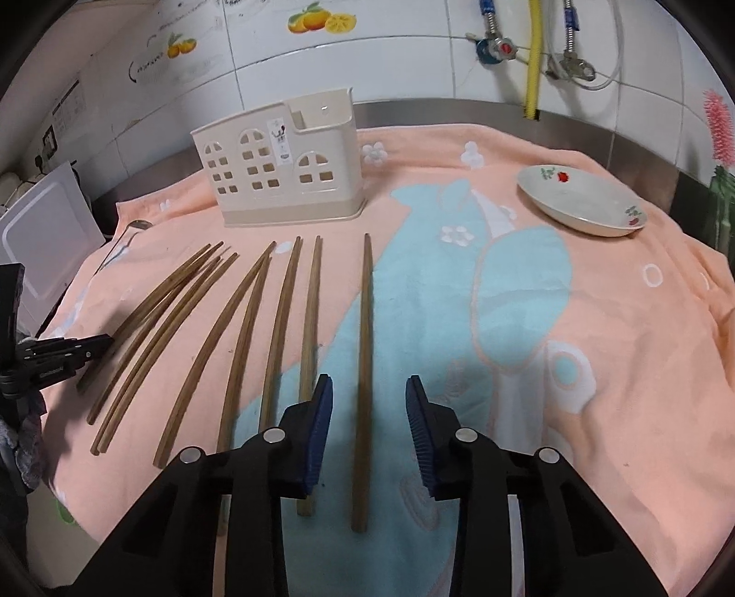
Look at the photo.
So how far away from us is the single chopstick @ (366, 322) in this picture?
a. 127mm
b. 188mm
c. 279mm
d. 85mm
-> b. 188mm
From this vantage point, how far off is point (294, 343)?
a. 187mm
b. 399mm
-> a. 187mm
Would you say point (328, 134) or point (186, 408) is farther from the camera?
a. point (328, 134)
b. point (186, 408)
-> a. point (328, 134)
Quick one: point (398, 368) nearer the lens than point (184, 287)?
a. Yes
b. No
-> a. Yes
